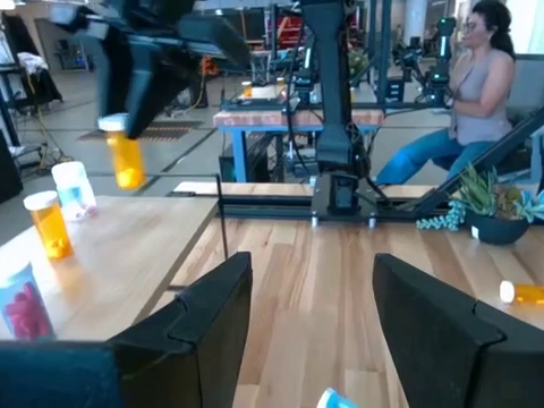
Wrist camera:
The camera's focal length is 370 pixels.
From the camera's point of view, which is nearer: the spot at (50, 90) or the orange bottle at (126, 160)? The orange bottle at (126, 160), by the look of it.
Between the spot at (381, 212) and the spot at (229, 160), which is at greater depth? The spot at (229, 160), I'd say.
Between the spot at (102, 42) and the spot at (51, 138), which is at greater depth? The spot at (51, 138) is deeper.
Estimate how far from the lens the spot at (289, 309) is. About 487 mm from the camera.
